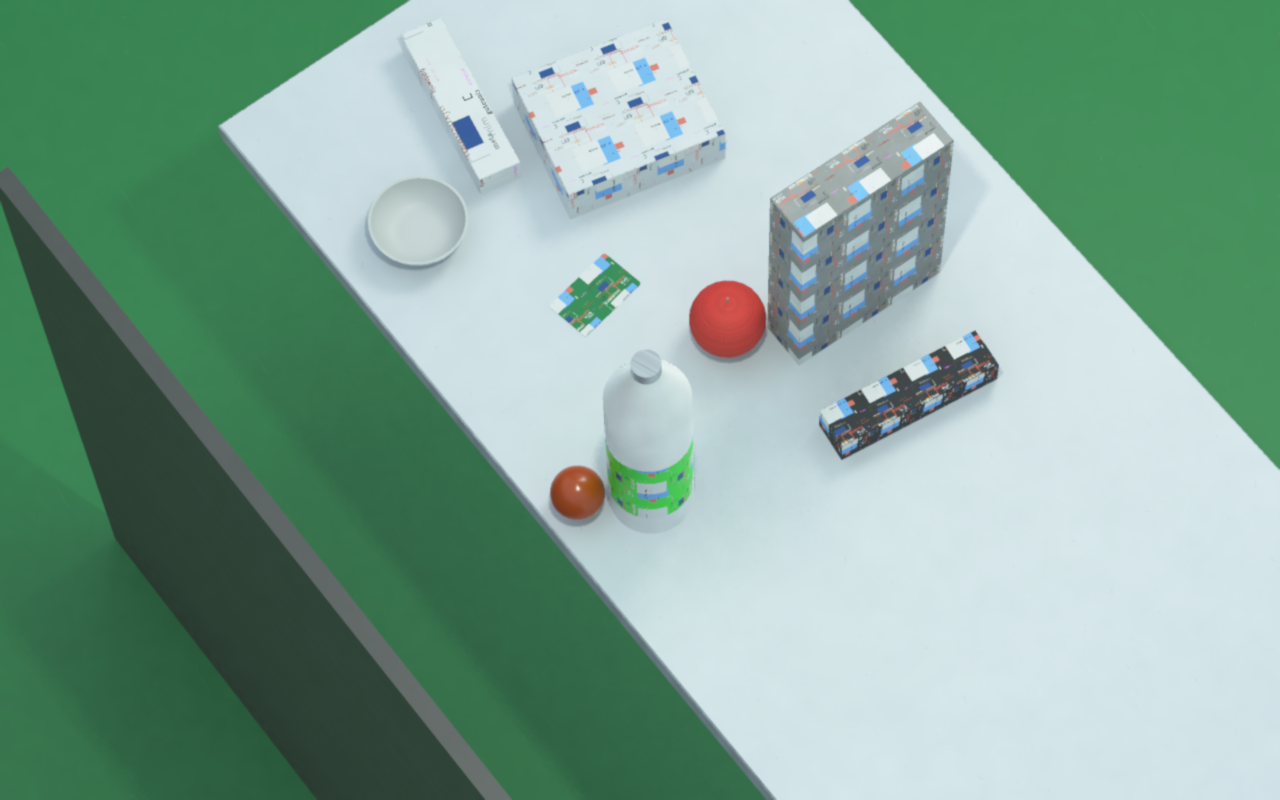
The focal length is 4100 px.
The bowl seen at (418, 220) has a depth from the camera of 14 ft.
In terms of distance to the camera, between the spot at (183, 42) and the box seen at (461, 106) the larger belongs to the spot at (183, 42).
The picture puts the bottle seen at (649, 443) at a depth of 13 ft.
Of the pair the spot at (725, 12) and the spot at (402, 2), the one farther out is the spot at (402, 2).
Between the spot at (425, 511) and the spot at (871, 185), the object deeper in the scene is the spot at (425, 511).
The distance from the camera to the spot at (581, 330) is 14 ft.
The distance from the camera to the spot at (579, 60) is 14 ft.
